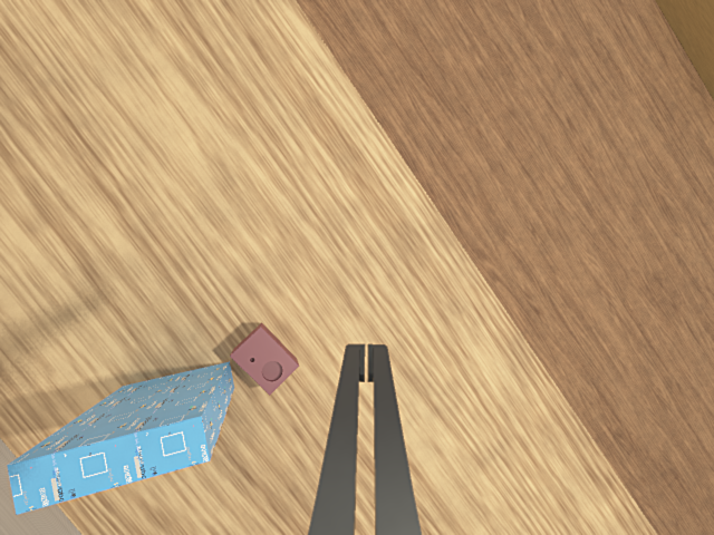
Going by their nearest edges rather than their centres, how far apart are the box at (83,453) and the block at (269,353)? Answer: 0.014 metres
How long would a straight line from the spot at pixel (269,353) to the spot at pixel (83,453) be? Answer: 0.206 metres
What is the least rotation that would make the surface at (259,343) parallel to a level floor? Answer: 0°
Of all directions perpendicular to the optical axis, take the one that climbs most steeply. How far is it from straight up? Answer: 77°
